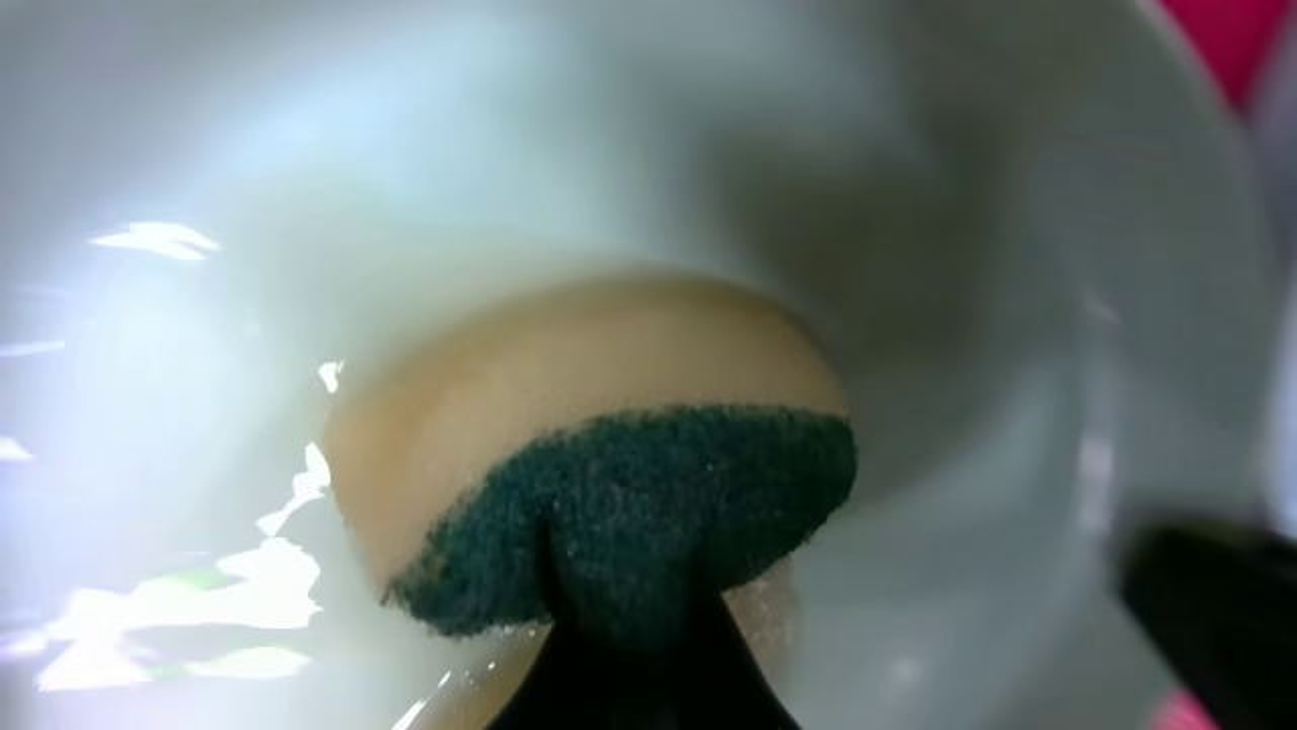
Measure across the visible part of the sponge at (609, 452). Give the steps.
True size ≈ 6.8 cm
Opposite edges: (398, 603), (793, 323)
Size in pixels = √((793 - 398)² + (603 - 323)²) = 484 px
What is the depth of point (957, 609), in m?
0.115
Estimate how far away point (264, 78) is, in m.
0.064
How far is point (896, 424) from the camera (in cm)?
10.2
